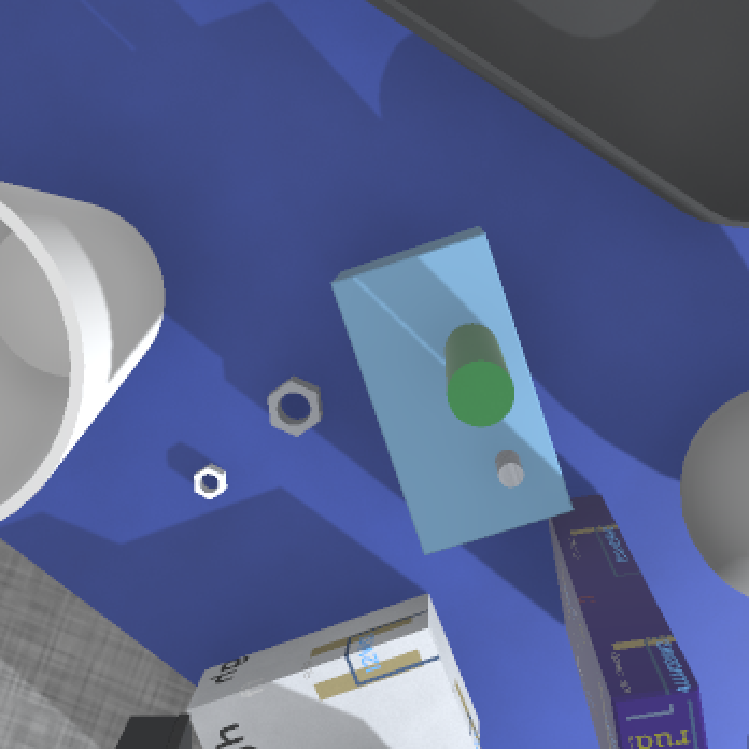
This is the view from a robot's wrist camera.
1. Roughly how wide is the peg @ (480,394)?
16 mm
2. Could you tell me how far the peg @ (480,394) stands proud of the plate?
58 mm
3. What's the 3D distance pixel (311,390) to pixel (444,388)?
51 mm
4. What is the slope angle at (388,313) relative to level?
0°
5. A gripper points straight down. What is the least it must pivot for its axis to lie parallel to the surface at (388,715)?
90°
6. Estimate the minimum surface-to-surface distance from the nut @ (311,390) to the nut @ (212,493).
25 mm
